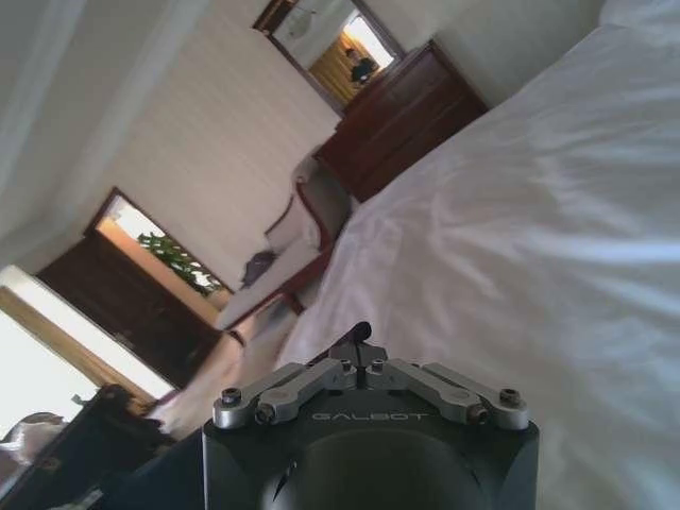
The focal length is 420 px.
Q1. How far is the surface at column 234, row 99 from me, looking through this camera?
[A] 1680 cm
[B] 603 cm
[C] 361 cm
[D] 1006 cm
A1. C

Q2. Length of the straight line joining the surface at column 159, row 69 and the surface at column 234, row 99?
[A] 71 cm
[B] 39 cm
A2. A

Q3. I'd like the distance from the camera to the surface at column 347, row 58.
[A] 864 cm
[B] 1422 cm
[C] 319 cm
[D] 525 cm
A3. C

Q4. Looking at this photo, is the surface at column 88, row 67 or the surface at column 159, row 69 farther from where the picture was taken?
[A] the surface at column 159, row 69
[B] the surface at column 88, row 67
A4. A

